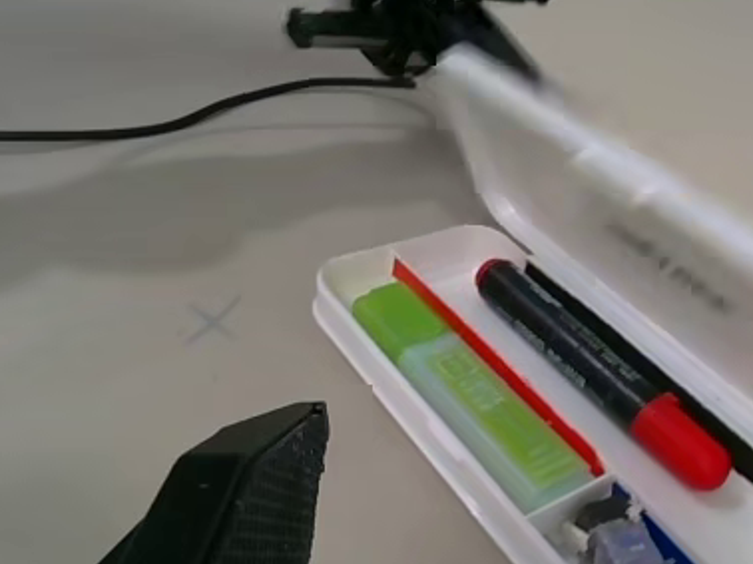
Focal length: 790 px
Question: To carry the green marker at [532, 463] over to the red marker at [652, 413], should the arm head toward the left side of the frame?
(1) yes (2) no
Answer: (2) no

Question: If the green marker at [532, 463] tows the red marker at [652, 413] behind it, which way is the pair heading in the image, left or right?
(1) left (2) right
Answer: (1) left

